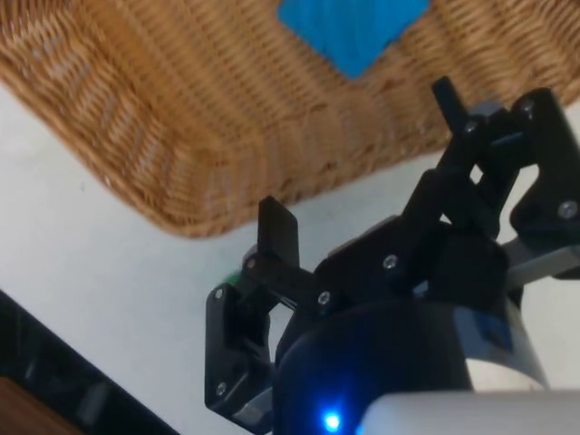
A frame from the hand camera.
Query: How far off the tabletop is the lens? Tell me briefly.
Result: It's 12.4 inches up.
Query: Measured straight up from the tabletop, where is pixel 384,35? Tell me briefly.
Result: Its height is 2.7 inches.
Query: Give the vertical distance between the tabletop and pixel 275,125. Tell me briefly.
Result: Its height is 0.6 inches.
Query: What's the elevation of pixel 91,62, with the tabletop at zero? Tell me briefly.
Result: Its height is 0.9 inches.
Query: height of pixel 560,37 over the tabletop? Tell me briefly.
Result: Its height is 1.3 inches.
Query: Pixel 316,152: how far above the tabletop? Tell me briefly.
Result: Its height is 1.7 inches.
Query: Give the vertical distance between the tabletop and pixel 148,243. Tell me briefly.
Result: Its height is 0.0 inches.
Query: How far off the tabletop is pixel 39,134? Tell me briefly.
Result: It's 0.0 inches up.
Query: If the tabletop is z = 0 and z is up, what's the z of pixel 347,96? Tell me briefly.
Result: Its height is 0.6 inches.
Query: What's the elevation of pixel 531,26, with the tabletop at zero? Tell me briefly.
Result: Its height is 0.8 inches.
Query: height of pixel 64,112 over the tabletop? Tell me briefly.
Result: It's 2.2 inches up.
